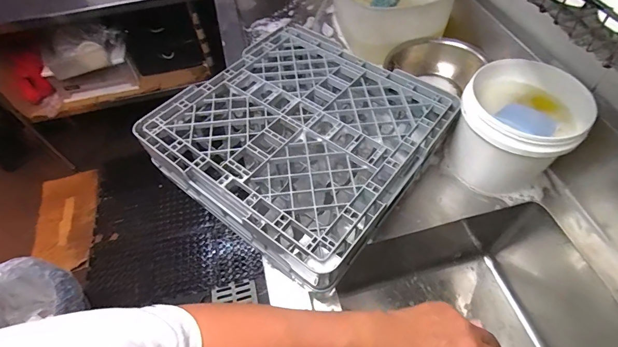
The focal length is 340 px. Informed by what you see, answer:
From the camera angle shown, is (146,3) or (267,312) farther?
(146,3)

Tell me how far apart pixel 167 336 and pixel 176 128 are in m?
0.467

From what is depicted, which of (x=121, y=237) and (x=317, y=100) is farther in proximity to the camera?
(x=121, y=237)

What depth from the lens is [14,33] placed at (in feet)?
3.903

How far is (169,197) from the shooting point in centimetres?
176.1

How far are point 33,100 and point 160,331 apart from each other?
1.699 meters

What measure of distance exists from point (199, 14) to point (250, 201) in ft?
3.620

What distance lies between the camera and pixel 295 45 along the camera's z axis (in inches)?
33.06

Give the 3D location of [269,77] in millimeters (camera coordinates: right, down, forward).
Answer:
(-91, -220, 782)

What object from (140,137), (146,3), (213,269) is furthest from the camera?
(213,269)

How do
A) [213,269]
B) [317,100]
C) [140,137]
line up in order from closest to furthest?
[140,137]
[317,100]
[213,269]

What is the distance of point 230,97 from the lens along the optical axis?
730mm

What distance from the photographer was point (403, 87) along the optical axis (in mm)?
733

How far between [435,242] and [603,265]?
1.152 ft

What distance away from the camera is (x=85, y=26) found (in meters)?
1.279

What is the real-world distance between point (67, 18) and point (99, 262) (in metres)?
1.047

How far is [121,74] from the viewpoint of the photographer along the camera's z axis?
1585mm

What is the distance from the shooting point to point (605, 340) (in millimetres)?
733

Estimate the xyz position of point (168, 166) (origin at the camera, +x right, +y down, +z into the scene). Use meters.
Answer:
(-0.302, -0.015, 0.729)

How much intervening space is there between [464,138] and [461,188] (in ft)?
0.367

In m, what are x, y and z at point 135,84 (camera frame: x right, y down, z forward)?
(-0.858, -0.442, 1.679)

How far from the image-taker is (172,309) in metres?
0.335

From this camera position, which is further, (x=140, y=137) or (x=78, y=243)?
(x=78, y=243)
